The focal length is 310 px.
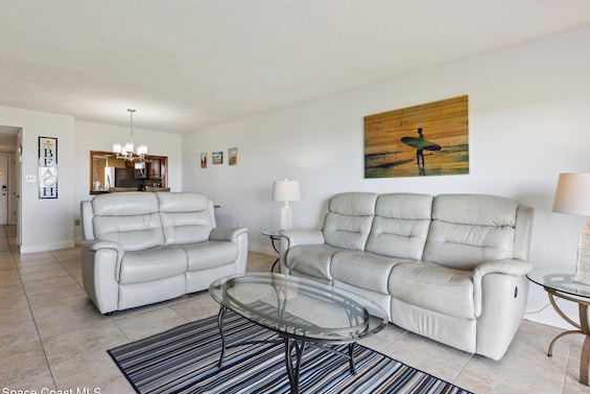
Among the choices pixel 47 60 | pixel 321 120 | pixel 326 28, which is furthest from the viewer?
pixel 321 120

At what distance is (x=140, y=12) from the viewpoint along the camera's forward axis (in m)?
2.16

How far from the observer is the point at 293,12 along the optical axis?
2171 millimetres

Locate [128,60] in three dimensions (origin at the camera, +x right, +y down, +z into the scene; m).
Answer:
(-1.65, -1.36, 2.99)

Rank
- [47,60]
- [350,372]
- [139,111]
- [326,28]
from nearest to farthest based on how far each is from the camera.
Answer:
[350,372]
[326,28]
[47,60]
[139,111]

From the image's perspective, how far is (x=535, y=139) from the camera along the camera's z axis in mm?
2595

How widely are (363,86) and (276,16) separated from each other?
1804 millimetres

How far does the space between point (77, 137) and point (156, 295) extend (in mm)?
4724

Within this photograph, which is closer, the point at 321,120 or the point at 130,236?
the point at 130,236

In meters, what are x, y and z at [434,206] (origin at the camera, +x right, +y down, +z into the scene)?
(1.31, 0.09, 2.88)

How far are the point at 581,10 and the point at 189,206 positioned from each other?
12.9 ft

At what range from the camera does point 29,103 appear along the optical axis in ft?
15.0

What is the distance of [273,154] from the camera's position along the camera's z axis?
4.92 metres

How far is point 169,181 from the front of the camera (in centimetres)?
719

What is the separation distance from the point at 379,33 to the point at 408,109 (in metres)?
1.07

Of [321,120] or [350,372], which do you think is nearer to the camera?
[350,372]

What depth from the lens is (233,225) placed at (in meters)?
5.74

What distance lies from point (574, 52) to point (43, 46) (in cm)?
448

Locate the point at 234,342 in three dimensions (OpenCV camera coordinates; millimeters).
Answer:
(-432, 1032, 2205)

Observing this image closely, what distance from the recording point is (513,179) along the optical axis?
106 inches

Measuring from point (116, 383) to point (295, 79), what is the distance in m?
3.19

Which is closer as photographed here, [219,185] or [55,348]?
[55,348]

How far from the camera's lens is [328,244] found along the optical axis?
3457 mm
